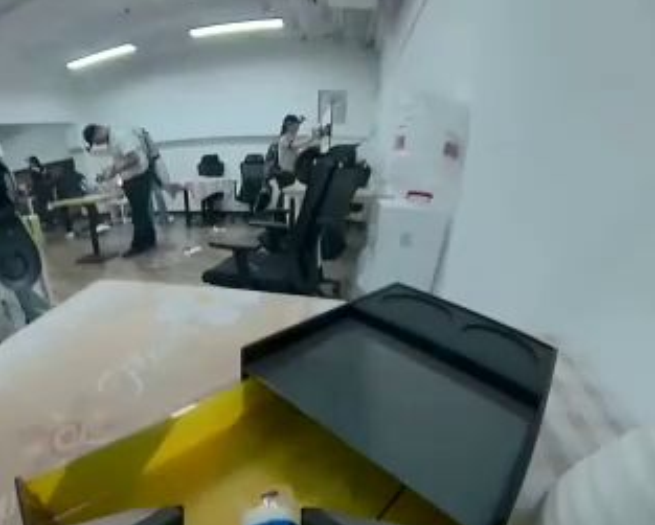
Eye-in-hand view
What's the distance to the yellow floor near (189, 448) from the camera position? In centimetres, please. 20 centimetres
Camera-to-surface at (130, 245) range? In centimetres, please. 388 centimetres
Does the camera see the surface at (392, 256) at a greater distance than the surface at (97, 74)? no
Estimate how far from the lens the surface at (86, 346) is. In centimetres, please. 32 centimetres
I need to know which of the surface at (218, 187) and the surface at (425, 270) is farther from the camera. the surface at (218, 187)
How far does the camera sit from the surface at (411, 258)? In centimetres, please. 146 centimetres
